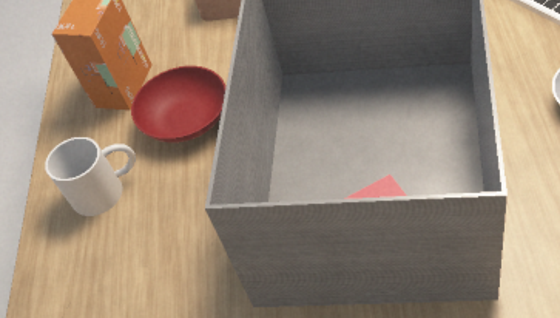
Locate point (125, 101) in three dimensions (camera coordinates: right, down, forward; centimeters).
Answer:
(-23.4, -8.8, 116.5)

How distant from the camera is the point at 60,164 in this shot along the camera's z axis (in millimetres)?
1058

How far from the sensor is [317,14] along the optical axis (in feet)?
3.47

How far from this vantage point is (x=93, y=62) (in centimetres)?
110.7

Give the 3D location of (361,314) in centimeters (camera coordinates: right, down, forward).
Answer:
(9.9, 18.8, 88.9)

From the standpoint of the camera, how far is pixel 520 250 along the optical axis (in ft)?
2.94

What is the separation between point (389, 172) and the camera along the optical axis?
1.01m

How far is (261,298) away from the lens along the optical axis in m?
0.90

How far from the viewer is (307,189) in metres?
1.02

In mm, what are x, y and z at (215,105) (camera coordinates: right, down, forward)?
(-97, -81, 1141)

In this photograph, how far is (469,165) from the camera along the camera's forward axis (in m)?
0.99

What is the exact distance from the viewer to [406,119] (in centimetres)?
105.8
